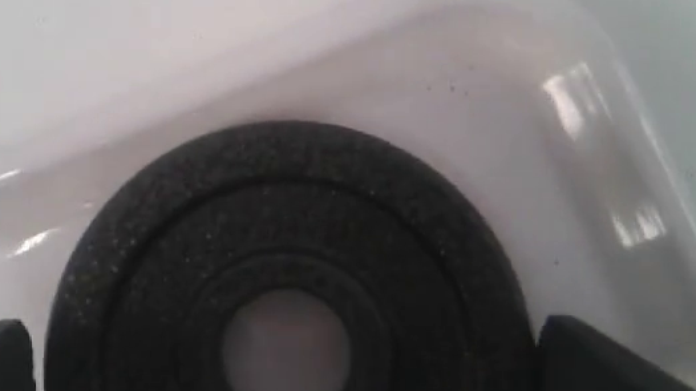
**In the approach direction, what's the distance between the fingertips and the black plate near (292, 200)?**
About 14 millimeters.

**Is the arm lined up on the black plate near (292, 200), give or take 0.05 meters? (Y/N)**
Y

